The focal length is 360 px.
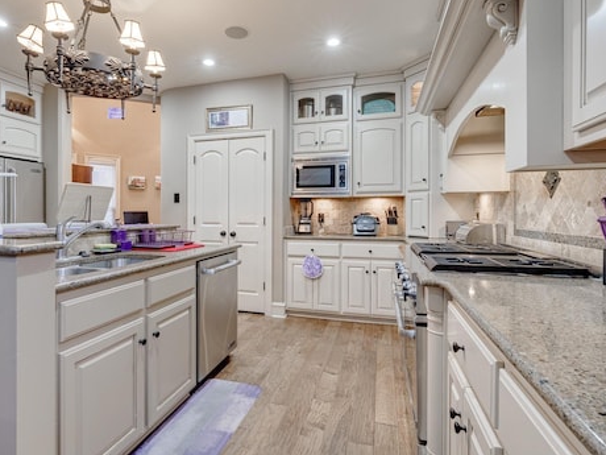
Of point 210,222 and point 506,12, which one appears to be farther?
point 210,222

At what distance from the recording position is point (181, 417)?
2056 mm

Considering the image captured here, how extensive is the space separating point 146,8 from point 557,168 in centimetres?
286

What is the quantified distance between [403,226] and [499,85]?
2.89 m

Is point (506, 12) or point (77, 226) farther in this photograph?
point (77, 226)

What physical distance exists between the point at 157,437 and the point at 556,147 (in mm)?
2176

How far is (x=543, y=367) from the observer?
0.68 metres

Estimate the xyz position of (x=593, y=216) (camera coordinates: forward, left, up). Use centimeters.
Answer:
(165, -121, 5)

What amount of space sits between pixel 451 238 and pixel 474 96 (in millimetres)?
1771

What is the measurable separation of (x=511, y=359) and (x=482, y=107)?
138 cm

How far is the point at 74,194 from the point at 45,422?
1.31m

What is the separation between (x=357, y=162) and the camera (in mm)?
4151

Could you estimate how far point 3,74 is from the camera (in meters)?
3.59

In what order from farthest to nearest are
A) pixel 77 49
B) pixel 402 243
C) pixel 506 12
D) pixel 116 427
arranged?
pixel 402 243, pixel 77 49, pixel 116 427, pixel 506 12

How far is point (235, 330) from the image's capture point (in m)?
2.87

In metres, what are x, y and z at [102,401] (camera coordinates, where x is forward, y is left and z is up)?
(1.46, 0.84, -0.72)

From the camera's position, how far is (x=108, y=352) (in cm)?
149

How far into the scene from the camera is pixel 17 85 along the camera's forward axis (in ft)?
12.4

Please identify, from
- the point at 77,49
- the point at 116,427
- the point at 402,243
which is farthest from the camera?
the point at 402,243

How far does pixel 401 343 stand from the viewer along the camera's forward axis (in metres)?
3.40

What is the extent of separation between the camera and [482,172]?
264 centimetres

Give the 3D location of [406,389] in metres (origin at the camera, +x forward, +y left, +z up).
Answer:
(2.51, -0.66, -1.06)
